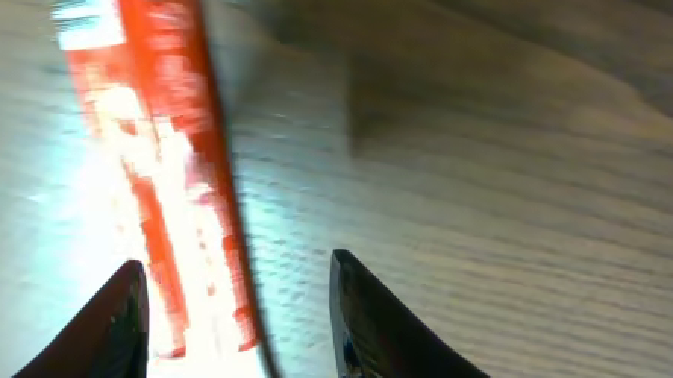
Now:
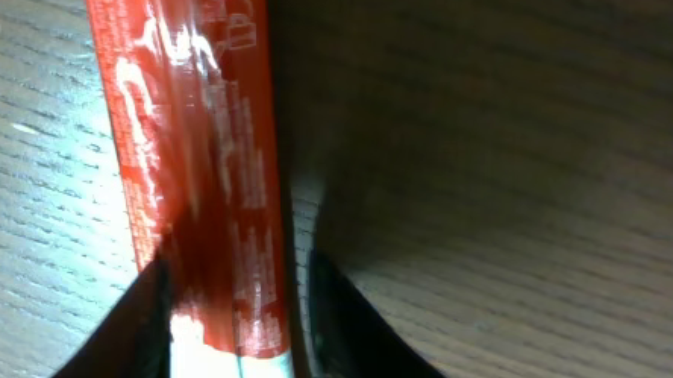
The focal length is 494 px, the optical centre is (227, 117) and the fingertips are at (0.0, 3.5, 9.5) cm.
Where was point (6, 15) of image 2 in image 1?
[26, 119]
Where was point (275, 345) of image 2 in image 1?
[245, 342]
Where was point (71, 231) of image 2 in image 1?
[83, 271]
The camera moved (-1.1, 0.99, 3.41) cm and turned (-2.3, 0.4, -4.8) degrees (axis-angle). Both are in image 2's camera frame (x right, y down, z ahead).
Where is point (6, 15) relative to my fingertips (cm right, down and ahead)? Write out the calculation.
Match in image 1: (26, 119)
Lens distortion: small
With the camera's turn undone = (26, 119) rotated by (2.3, -0.4, 4.8) degrees = (23, 82)
Disparity in y = 82 - 15 = 67 px
Pixels from centre = 82 - 117 = -35 px
Depth = (focal length * move down - pixels from centre * move ahead) / disparity = (494 * 0.99 - (-35) * 3.41) / 67 = (489.06 - (-119.35)) / 67 = 608.41 / 67 = 9.1 cm
Right of the camera = (x - centre x) * depth / focal length = (6 - 227) * 9.1 / 494 = -4.1 cm
Down from the camera = (y - centre y) * depth / focal length = (15 - 117) * 9.1 / 494 = -1.9 cm
From the fingertips = (right, down, depth) - fingertips = (-4.1, -1.9, 9.1) - (0.0, 3.5, 9.5) = (-4.1, -5.4, -0.4) cm
Between the fingers? no
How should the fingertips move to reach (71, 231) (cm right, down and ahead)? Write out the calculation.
Match in image 1: (83, 271)
Lens distortion: small
With the camera's turn undone = (83, 271) rotated by (2.3, -0.4, 4.8) degrees = (69, 237)
Disparity in y = 237 - 231 = 6 px, too small to triangulate
Depth by eye ≈ 10.3 cm
Right of the camera = (x - centre x) * depth / focal length = (71 - 227) * 10.3 / 494 = -3.3 cm
Down from the camera = (y - centre y) * depth / focal length = (231 - 117) * 10.3 / 494 = 2.4 cm
From the fingertips = (right, down, depth) - fingertips = (-3.3, 2.4, 10.3) - (0.0, 3.5, 9.5) = (-3.3, -1.1, 0.8) cm
Between the fingers? maybe
